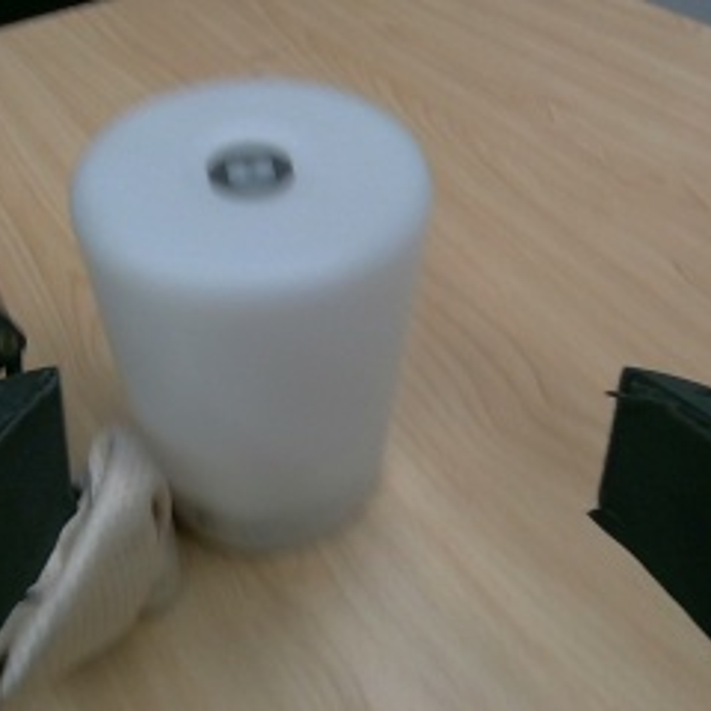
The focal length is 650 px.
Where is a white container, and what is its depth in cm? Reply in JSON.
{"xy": [253, 182], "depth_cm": 14.2}
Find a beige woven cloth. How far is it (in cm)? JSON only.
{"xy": [108, 579], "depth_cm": 16.0}
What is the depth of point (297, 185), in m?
0.140
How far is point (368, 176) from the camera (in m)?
0.141
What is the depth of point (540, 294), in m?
0.284
